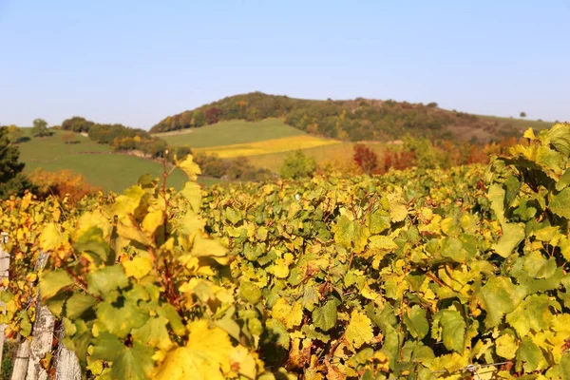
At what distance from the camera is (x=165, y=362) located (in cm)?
141

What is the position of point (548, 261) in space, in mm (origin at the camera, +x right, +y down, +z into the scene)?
(1072, 292, 2178)

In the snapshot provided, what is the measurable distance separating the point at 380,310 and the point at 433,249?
67 cm

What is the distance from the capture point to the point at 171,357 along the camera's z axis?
4.61 ft

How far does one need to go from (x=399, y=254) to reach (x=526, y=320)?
596mm

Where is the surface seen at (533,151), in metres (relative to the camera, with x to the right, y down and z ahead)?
(1.05, -0.16, 2.25)

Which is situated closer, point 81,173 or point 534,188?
point 534,188

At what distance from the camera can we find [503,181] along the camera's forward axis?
8.21 ft

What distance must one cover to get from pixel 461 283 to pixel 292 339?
1.05 metres

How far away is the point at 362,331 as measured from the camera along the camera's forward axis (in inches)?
104

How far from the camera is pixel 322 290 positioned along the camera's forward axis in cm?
282

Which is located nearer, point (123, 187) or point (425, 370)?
point (425, 370)

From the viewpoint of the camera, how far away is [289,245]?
376 centimetres

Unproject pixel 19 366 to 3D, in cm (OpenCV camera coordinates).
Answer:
(-193, 128, 390)

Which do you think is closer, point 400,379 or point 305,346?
point 400,379

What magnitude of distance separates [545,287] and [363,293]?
92 centimetres

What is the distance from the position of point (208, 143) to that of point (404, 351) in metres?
72.7

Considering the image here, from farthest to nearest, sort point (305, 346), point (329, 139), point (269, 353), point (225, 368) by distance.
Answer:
point (329, 139) > point (305, 346) > point (269, 353) > point (225, 368)

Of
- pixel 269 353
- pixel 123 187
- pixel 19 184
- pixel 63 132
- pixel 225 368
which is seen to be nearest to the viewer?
pixel 225 368

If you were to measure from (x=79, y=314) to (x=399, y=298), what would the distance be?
1437 millimetres

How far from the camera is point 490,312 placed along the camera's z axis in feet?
6.61

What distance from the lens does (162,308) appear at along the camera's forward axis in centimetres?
142

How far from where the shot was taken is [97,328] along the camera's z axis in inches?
57.8
